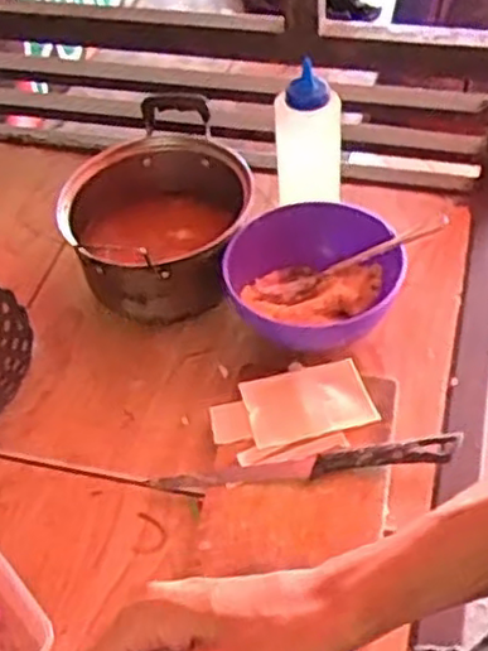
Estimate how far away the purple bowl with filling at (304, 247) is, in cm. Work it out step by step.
Edges: (222, 275), (406, 275)
Actual size ≈ 16.0 cm
Apparent size = 406 − 222 = 184 px
Focal length ≈ 870 px
Distance from the camera = focal length × actual size / apparent size = 870 × 16.0 / 184 = 75.7 cm
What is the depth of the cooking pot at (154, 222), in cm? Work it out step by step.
Edges: (154, 93), (154, 322)
Actual size ≈ 22.0 cm
Apparent size = 322 − 93 = 229 px
Distance from the camera = focal length × actual size / apparent size = 870 × 22.0 / 229 = 83.6 cm
